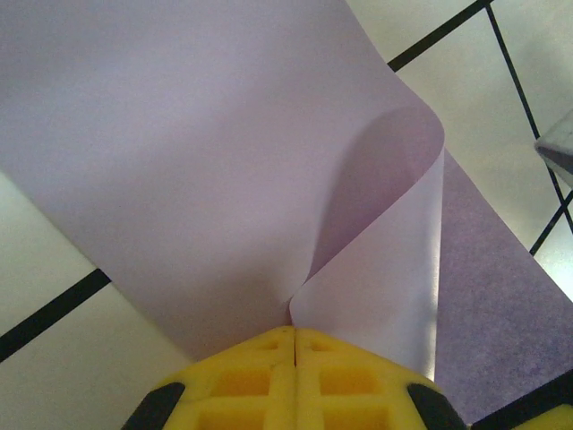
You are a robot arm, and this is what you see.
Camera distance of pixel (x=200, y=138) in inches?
3.3
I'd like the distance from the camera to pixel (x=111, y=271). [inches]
3.0
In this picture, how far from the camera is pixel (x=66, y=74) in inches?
2.8
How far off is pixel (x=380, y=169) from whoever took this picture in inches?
4.4
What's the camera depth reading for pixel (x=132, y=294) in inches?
3.0
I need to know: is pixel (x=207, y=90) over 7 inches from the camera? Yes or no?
No.
